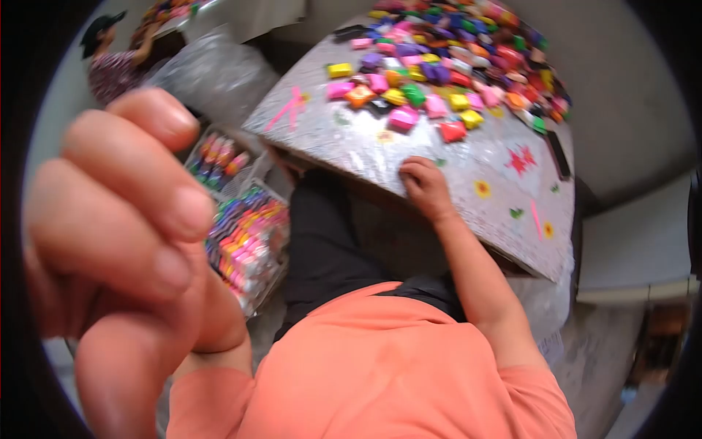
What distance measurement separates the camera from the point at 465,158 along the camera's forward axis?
0.467 meters

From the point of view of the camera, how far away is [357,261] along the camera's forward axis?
0.496m

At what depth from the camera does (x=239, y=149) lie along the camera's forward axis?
3.574 ft

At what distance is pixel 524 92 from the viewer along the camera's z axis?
1.653 ft

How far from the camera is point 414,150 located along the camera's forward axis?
1.530ft

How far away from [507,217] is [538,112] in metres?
0.458

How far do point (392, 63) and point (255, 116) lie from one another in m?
0.392

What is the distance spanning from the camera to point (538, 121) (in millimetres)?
507

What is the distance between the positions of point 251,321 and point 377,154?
987mm

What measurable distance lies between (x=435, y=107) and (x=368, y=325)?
488 mm

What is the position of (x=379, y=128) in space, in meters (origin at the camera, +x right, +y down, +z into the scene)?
(0.034, -0.212, 0.477)

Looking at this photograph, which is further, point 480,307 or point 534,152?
point 534,152

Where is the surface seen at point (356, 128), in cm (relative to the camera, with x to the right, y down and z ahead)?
(-1.6, -21.1, 47.5)

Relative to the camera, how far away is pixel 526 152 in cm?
49.3

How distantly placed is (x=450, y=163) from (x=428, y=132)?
0.090 metres

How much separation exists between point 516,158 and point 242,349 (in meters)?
0.699

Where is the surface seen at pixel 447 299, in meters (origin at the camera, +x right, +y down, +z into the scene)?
(0.150, 0.137, 0.369)

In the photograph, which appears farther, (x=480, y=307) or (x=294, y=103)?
(x=294, y=103)

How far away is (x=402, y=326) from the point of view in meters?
0.252

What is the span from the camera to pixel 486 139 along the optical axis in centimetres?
48.8
